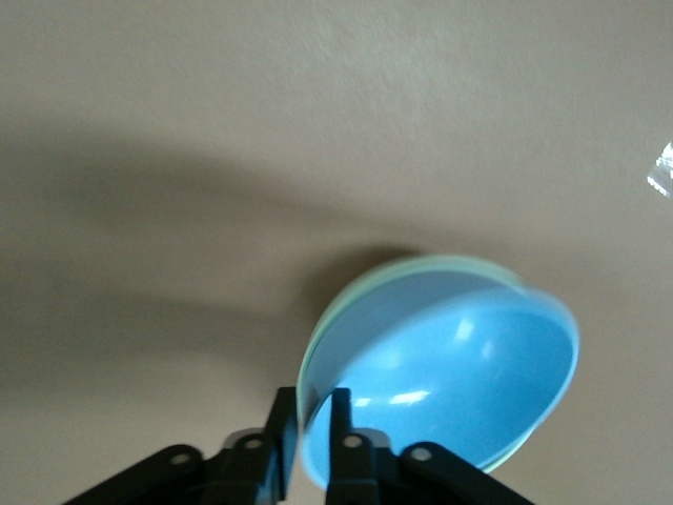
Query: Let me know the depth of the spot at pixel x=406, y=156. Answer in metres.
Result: 0.221
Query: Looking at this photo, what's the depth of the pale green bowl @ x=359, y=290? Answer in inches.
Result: 8.2
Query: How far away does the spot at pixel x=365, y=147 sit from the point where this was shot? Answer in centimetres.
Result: 21.5
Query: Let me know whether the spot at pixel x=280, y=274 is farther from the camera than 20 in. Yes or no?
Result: no
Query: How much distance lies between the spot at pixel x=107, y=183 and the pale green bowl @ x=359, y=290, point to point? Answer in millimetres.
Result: 135
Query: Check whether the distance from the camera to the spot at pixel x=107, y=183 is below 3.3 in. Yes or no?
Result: no
